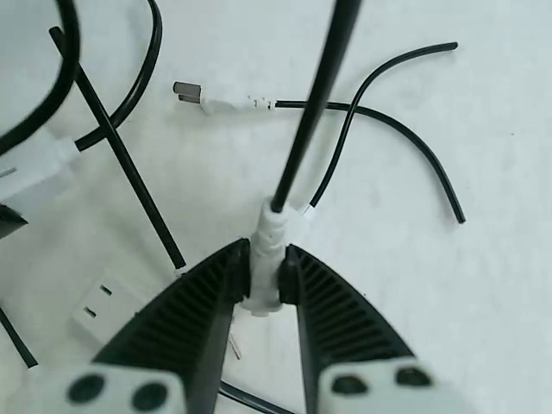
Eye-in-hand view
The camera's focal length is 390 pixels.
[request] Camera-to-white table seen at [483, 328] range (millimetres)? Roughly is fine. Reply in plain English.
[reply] Looks like 187 mm.
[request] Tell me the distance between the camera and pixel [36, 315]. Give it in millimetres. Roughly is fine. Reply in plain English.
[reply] It's 211 mm away.
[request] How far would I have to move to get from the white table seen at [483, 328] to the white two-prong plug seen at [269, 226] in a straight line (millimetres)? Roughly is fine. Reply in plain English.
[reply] About 132 mm, straight-line.
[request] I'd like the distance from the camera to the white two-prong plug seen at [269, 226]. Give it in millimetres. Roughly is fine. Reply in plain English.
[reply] I'd estimate 122 mm.
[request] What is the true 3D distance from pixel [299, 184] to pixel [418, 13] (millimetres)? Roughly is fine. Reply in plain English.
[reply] Around 121 mm, point to point.
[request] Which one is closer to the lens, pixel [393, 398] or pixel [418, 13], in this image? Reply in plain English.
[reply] Pixel [393, 398], it seems.
